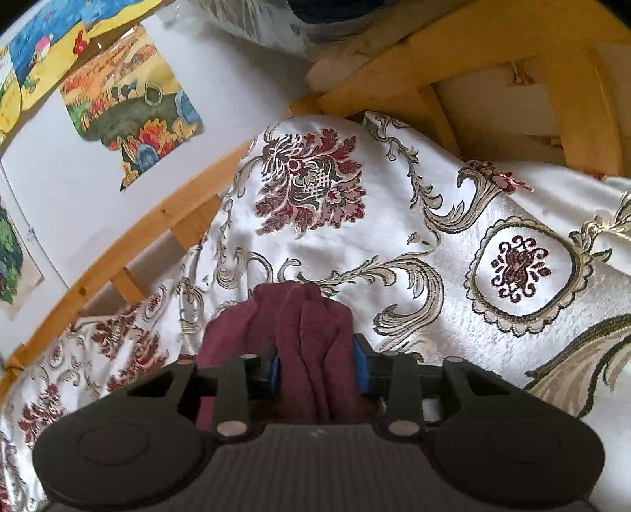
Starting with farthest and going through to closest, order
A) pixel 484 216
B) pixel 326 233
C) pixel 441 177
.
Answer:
pixel 326 233 > pixel 441 177 > pixel 484 216

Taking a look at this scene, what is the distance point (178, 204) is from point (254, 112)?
10.30 inches

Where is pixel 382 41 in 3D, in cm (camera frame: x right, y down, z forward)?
(7.3, -26.9, 25.4)

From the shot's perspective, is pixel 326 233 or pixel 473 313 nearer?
pixel 473 313

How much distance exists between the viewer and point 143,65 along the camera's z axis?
0.454 metres

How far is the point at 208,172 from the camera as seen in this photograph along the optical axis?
52.7cm

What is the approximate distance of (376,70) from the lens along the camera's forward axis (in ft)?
0.913

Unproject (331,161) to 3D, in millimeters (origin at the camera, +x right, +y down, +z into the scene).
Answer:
(15, -141, 346)

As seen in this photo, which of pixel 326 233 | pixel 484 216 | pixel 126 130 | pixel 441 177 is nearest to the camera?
pixel 484 216

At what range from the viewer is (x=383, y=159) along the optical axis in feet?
1.068

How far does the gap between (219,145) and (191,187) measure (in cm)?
12.6

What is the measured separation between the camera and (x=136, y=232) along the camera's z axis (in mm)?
525

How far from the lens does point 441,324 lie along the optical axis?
14.6 centimetres

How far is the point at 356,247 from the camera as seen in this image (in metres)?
0.281

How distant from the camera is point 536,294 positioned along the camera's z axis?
10.4 cm

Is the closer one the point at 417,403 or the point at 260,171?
the point at 417,403

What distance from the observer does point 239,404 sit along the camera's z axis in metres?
0.065

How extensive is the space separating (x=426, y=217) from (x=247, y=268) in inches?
8.00

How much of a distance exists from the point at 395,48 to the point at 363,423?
0.318 meters

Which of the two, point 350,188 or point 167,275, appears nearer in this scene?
point 350,188

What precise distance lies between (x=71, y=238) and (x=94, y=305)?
184 mm

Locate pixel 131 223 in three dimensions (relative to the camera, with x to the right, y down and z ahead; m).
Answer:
(-0.437, -0.120, 0.574)

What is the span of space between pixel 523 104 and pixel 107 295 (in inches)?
31.62
